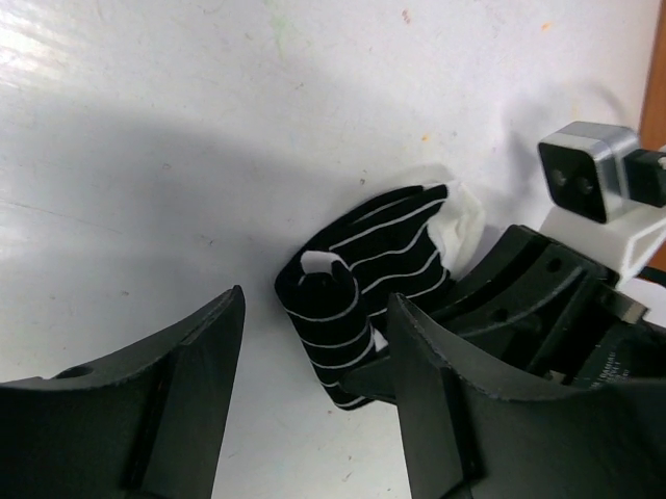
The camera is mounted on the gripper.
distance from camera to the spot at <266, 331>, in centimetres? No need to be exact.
Looks like 19 centimetres.
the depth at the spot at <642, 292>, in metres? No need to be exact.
Somewhere near 0.44 metres.
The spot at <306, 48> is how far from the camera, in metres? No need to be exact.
0.16 metres or so.
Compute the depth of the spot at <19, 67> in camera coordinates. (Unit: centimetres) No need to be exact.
12 centimetres from the camera.
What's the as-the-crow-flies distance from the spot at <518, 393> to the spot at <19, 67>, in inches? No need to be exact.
Looks like 6 inches.
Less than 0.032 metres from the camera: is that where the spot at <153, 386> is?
no
